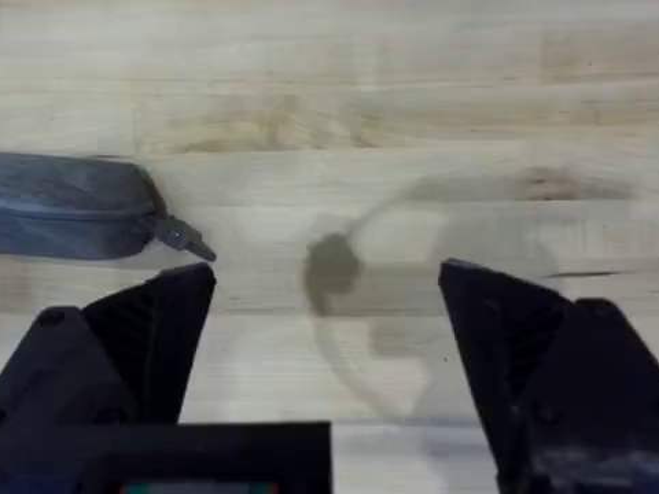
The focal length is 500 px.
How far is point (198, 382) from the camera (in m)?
0.425
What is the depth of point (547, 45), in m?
0.393
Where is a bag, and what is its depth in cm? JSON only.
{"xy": [17, 206], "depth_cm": 34.5}
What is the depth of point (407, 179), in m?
0.405
